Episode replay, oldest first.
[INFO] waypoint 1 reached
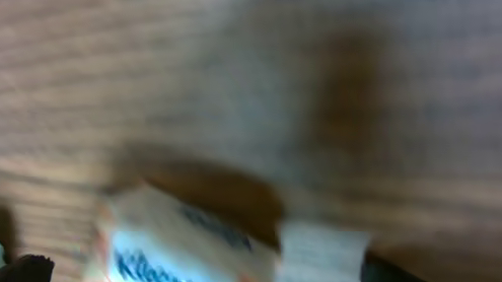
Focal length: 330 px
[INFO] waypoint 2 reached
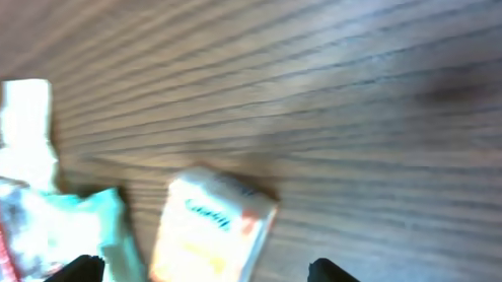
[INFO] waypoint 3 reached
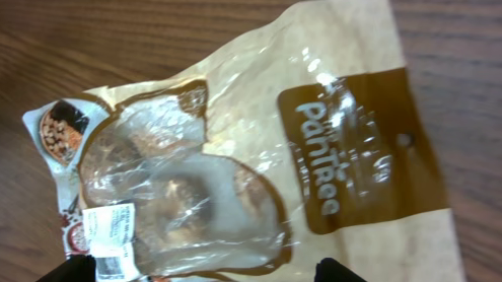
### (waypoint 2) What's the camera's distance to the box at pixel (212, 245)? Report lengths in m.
around 0.160 m

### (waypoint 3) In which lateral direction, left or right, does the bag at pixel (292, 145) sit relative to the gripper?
right

